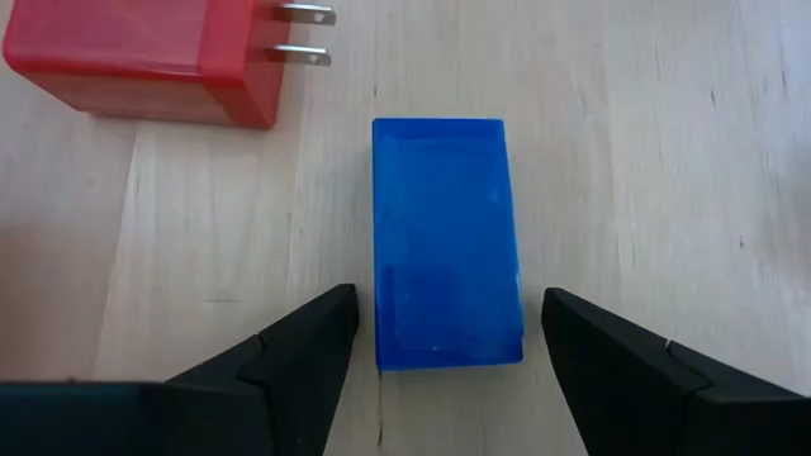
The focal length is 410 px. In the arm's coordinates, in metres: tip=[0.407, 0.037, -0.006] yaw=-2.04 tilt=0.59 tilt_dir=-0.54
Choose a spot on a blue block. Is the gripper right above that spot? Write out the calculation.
Blue block: pixel (446, 241)
Spot straight below the gripper: (447, 303)
Gap right in the image ≈ -0.001 m
Gap up in the image ≈ 0.014 m
Image right, in the arm's axes = (cos(yaw), sin(yaw)) = (cos(-2.04), sin(-2.04)) = (-0.452, -0.892)
Image up, in the arm's axes = (-sin(yaw), cos(yaw)) = (0.892, -0.452)
Move = gap right × image right + gap up × image up = -0.001 × (-0.452, -0.892) + 0.014 × (0.892, -0.452) = (0.013, -0.005) m
New position = tip + move = (0.407, 0.037) + (0.013, -0.005) = (0.420, 0.032) m
Distance to move = √(0.013² + (-0.005)²) = 0.014 m
Lined up (within 0.02 m)? 0.014 < 0.02, so yes
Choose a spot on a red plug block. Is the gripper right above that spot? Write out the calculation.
Red plug block: pixel (140, 57)
Spot straight below the gripper: (447, 303)
Gap right in the image ≈ -0.073 m
Gap up in the image ≈ 0.055 m
Image right, in the arm's axes = (cos(yaw), sin(yaw)) = (cos(-2.04), sin(-2.04)) = (-0.452, -0.892)
Image up, in the arm's axes = (-sin(yaw), cos(yaw)) = (0.892, -0.452)
Move = gap right × image right + gap up × image up = -0.073 × (-0.452, -0.892) + 0.055 × (0.892, -0.452) = (0.082, 0.040) m
New position = tip + move = (0.407, 0.037) + (0.082, 0.040) = (0.489, 0.077) m
Distance to move = √(0.082² + 0.040²) = 0.091 m
Lined up (within 0.02 m)? 0.091 ≥ 0.02, so no
